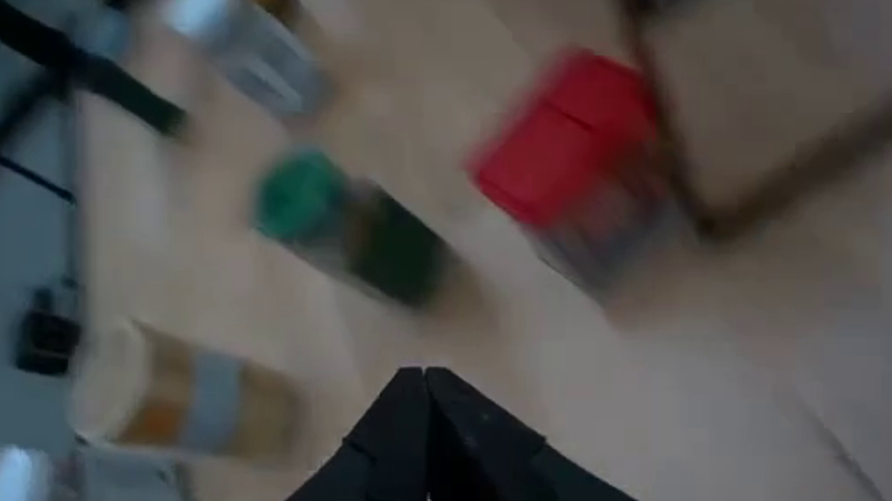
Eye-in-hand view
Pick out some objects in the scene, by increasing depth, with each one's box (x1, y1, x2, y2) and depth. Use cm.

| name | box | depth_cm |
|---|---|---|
| red-lidded container | [469, 50, 670, 290] | 20.3 |
| green-capped spice jar | [256, 149, 444, 306] | 25.2 |

